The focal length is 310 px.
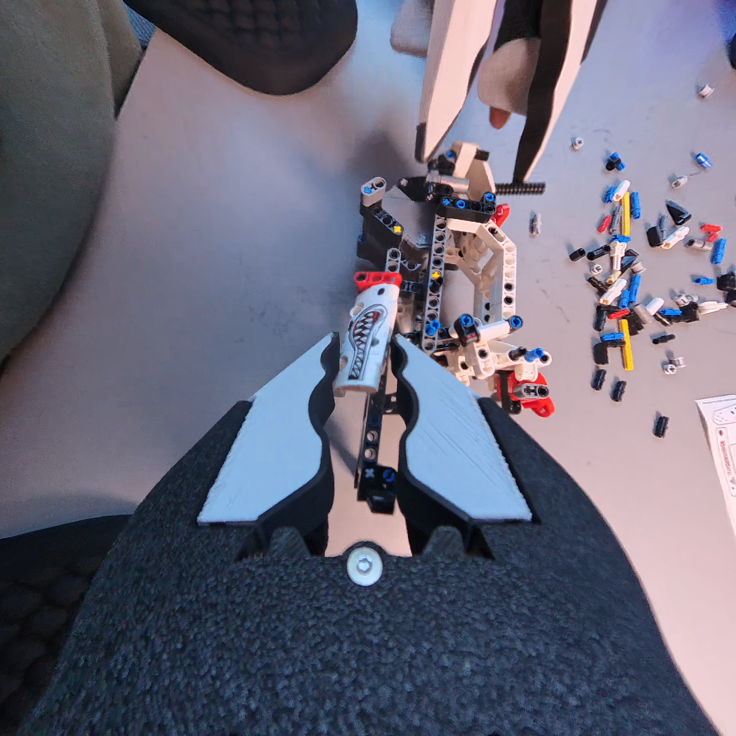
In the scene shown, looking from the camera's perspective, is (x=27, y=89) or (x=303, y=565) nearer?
(x=303, y=565)

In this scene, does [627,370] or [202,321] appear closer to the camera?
[202,321]

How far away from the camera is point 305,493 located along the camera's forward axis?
0.07 metres

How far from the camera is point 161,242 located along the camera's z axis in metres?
0.21

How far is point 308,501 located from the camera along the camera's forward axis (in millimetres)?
69

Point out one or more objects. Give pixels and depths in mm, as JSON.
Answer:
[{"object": "sticker sheet", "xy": [721, 437], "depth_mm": 234}]

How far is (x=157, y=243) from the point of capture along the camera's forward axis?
0.21 m

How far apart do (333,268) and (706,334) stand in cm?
30.4

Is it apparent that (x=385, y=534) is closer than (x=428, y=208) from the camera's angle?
Yes

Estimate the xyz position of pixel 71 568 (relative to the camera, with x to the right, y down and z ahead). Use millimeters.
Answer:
(-153, 103, 159)

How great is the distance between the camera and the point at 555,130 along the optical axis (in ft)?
0.87

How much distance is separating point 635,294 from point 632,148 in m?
0.14

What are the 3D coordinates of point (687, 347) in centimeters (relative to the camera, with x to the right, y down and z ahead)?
(25.5, -1.6, 24.7)

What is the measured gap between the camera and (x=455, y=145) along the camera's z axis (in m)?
0.18

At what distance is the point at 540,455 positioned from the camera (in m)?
0.08

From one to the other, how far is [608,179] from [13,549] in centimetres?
47.8

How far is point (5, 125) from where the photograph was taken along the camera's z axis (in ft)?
0.49

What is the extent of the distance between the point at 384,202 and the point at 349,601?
0.25 m
